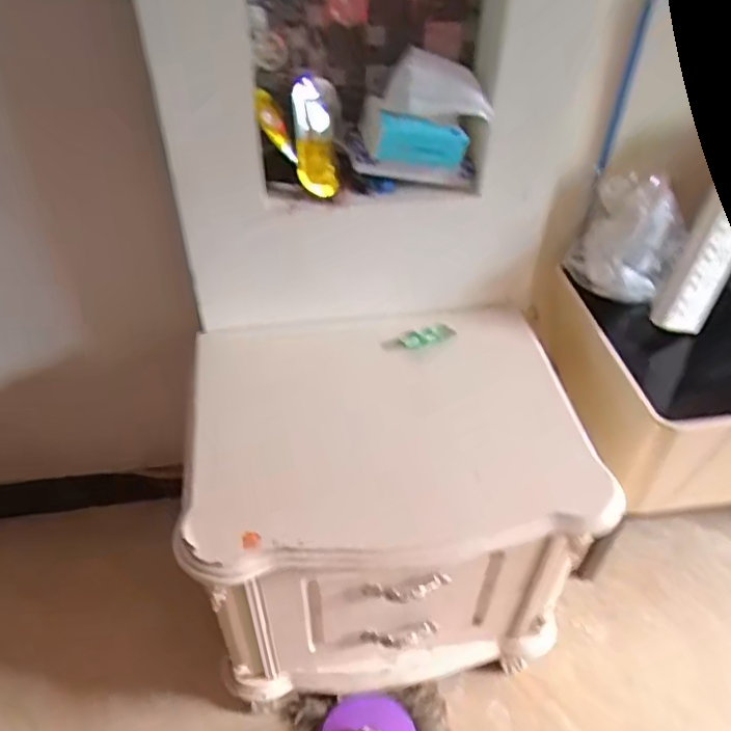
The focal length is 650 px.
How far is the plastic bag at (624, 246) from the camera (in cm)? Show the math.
Endpoints: (658, 175), (602, 298)
True size: about 20.8 cm
Size in pixels = sqrt((658 - 602)^2 + (298 - 175)^2) = 135 px
Distance from the camera = focal length * true size / size in pixels = 650 * 20.8 / 135 = 100.1 cm
